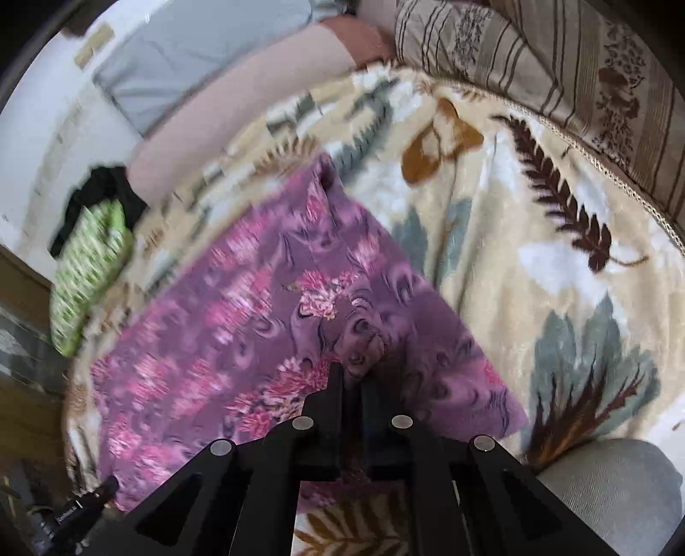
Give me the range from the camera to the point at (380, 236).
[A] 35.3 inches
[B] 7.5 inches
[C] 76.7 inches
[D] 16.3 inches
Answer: [B]
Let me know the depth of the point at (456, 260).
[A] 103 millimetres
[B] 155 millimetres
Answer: [B]
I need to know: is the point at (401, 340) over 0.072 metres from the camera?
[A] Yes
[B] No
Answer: [A]
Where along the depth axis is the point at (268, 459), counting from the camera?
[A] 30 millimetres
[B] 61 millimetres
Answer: [B]
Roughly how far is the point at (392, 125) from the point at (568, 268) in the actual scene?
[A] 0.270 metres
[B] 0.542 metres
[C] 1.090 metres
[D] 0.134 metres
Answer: [A]
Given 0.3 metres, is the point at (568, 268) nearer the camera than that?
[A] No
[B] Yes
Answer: [B]
